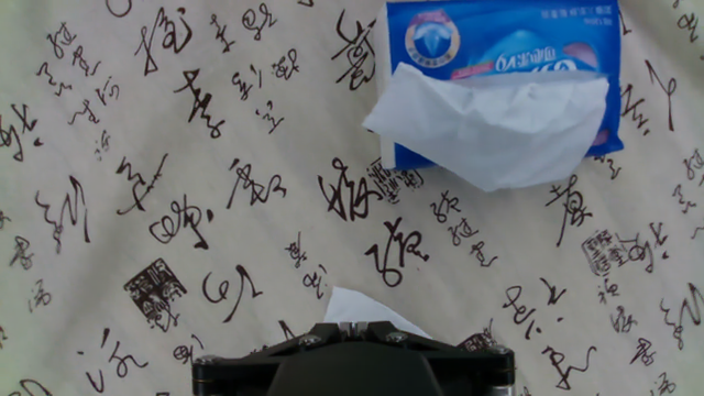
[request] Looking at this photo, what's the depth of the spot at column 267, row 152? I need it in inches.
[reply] Roughly 12.5in
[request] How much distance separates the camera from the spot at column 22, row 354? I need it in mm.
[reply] Roughly 314mm
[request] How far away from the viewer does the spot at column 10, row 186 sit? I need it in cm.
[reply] Roughly 30.7cm
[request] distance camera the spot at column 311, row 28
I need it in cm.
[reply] Roughly 31.2cm
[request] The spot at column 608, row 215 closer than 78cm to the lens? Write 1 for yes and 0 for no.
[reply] 1
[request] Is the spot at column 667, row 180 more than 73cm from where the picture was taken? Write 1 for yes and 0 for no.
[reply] 0
